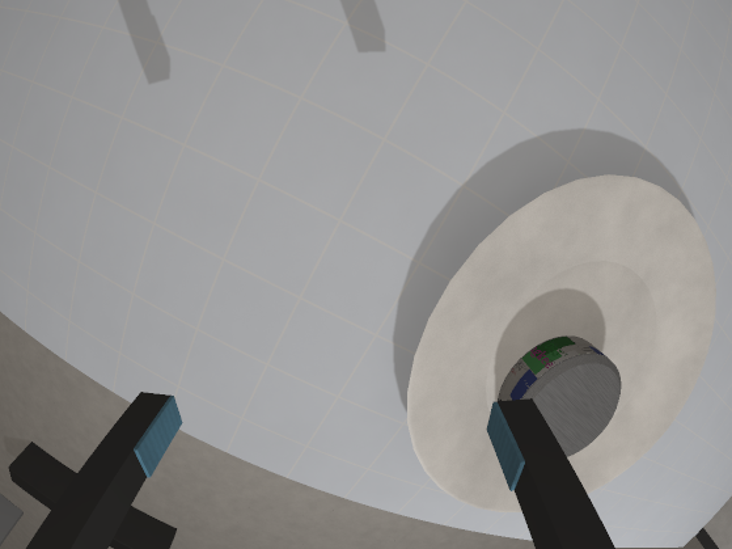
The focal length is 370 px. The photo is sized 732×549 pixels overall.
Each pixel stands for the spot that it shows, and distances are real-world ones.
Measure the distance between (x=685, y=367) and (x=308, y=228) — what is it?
315 millimetres

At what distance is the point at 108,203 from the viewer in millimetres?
187

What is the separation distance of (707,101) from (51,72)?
1.581 ft

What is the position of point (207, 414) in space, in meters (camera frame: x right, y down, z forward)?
(-0.112, 0.098, 0.229)

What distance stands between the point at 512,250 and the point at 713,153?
8.50 inches

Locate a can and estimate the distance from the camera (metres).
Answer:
(567, 388), 0.188 metres

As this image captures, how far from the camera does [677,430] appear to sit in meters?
0.26

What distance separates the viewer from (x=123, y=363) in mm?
216

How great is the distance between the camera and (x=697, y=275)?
0.640ft

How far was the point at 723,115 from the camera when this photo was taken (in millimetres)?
180

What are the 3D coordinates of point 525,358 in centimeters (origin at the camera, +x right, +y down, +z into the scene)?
(10.1, 5.2, 21.2)

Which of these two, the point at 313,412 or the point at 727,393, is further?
the point at 727,393

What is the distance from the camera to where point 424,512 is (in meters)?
0.26

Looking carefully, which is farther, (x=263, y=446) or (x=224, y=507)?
(x=224, y=507)

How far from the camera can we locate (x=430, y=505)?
10.26 inches

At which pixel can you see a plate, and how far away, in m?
[562, 283], 0.208 m

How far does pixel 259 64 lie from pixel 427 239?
135mm

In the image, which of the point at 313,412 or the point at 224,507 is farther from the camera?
the point at 224,507

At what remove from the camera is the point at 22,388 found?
3.297ft
